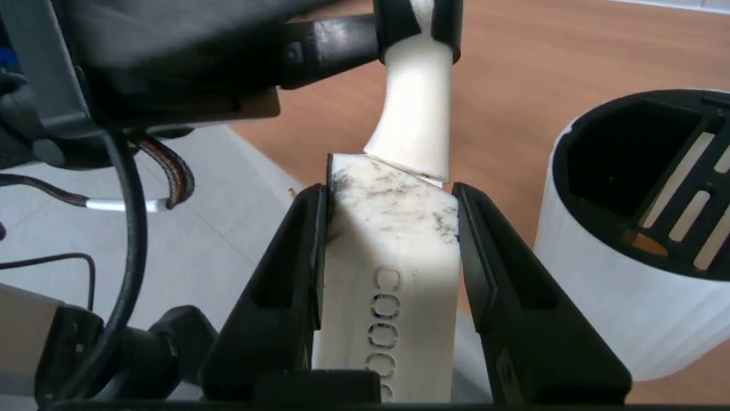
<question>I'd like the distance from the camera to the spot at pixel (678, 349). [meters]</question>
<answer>0.238 m</answer>
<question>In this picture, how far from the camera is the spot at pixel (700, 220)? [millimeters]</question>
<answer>188 mm</answer>
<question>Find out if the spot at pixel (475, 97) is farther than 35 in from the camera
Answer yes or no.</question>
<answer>No</answer>
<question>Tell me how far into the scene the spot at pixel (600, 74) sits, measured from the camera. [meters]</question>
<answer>0.533 m</answer>
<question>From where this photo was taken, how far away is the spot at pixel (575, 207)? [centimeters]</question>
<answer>20.7 cm</answer>
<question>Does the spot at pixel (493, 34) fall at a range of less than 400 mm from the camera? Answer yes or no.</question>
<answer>No</answer>
